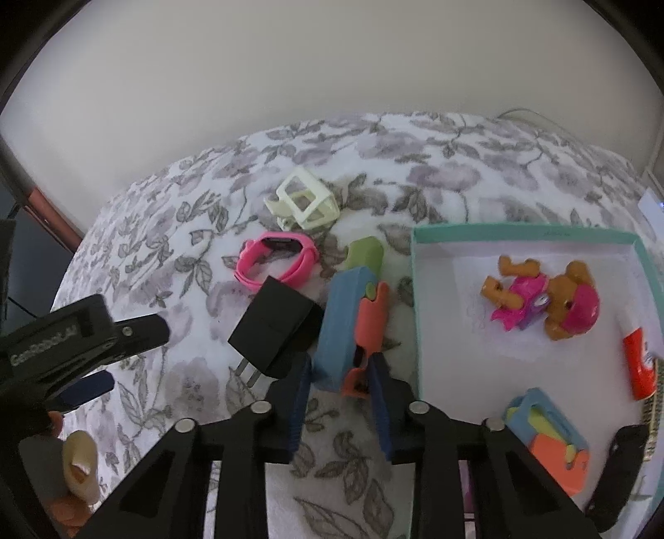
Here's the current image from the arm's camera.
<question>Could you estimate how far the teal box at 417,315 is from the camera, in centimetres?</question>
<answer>About 12.3 centimetres from the camera.</answer>
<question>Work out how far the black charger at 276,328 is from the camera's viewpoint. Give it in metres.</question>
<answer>Around 0.139 metres.</answer>
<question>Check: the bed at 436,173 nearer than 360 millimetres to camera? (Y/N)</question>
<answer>Y</answer>
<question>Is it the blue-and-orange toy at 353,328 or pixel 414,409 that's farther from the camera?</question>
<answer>I'd go with the blue-and-orange toy at 353,328.</answer>
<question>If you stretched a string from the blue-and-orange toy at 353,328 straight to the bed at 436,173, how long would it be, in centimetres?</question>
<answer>About 17.2 centimetres apart.</answer>
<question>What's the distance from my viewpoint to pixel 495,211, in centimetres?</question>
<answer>Approximately 16.8 centimetres.</answer>
